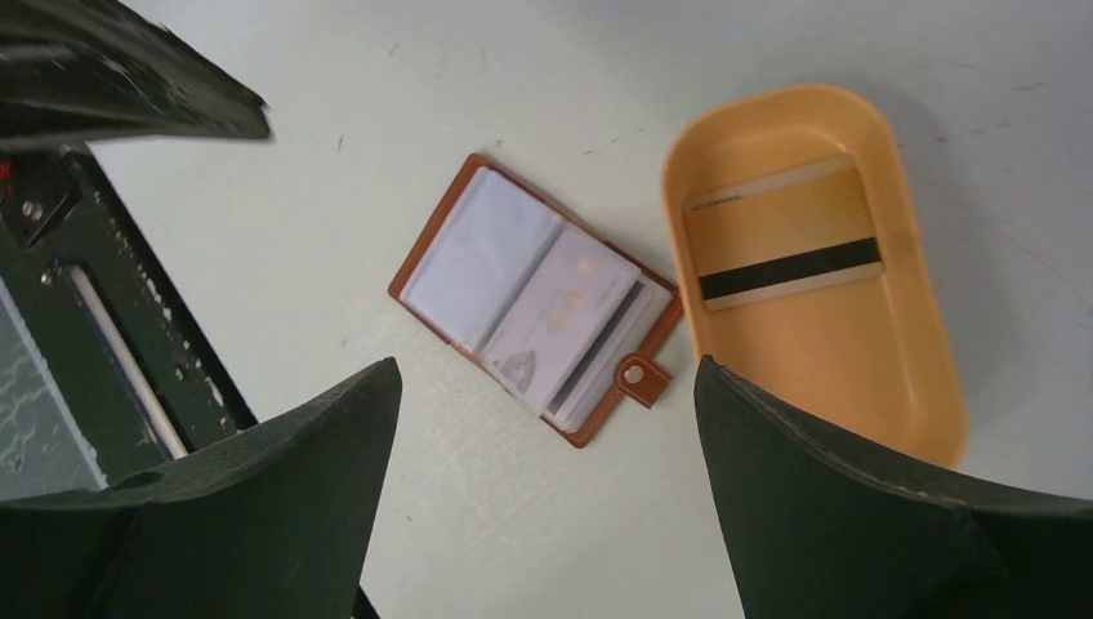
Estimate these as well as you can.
For the orange tray located at (x=784, y=186) to get to the pale credit card located at (x=581, y=280), it must be dragged across the image to the left.
In image terms, the vertical direction the pale credit card located at (x=581, y=280) must move to reach the orange tray located at (x=784, y=186) is up.
